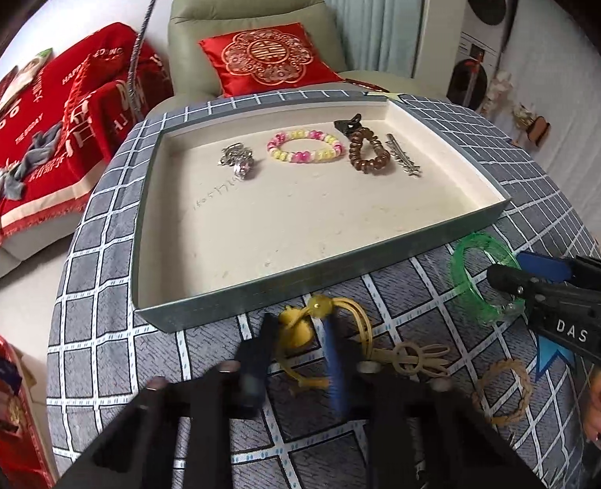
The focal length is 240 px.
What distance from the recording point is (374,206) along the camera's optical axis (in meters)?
0.180

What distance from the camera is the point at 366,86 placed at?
0.645 metres

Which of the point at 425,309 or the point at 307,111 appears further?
the point at 307,111

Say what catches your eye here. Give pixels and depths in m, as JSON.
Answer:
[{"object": "counter", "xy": [101, 324], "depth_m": 0.120}]

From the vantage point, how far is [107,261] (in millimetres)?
152

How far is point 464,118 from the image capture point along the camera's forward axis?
14.64 inches

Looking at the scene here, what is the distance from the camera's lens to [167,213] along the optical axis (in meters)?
0.173

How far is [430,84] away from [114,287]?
132.8 centimetres

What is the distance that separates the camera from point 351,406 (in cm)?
6.1

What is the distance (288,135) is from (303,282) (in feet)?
0.581

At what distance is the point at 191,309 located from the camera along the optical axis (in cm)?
10.5

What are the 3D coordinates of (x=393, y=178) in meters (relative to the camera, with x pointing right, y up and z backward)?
(0.085, 0.062, -0.205)

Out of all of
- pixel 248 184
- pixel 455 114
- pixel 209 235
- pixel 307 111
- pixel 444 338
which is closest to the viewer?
pixel 444 338

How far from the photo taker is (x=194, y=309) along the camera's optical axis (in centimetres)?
10.6

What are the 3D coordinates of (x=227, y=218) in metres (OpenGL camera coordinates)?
(-0.053, 0.019, -0.170)

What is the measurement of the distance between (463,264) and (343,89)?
2.289 feet

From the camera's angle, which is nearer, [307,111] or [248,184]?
[248,184]

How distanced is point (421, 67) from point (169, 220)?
3.903ft
